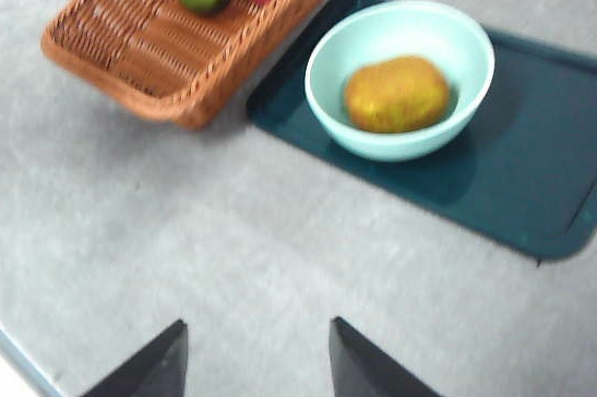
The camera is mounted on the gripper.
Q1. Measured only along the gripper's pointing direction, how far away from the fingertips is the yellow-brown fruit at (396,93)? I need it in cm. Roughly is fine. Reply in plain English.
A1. The approach depth from the fingertips to the yellow-brown fruit at (396,93) is about 23 centimetres.

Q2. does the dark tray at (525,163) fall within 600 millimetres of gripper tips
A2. yes

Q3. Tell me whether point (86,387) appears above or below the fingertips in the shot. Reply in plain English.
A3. In the shot, point (86,387) is below the fingertips.

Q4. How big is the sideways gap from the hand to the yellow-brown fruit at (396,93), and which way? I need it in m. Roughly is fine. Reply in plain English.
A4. Seen from the wrist camera, the yellow-brown fruit at (396,93) is offset from the fingertips by 0.09 metres right.

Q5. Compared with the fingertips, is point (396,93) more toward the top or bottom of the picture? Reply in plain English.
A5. Point (396,93) is nearer the top of the picture than the fingertips.

